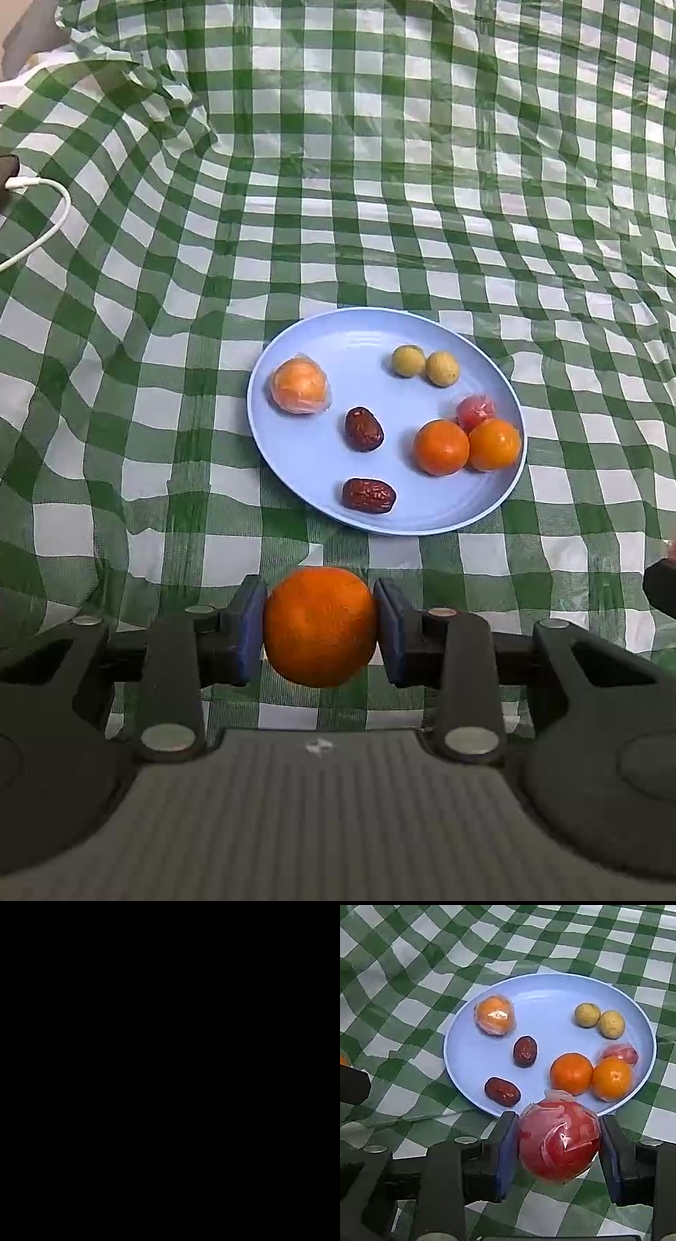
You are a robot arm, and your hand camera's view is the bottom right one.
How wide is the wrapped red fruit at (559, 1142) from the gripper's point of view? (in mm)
Roughly 28 millimetres

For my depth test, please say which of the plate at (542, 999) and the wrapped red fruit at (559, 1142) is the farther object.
The plate

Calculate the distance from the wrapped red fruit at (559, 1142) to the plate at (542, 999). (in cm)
Roughly 32.7 centimetres

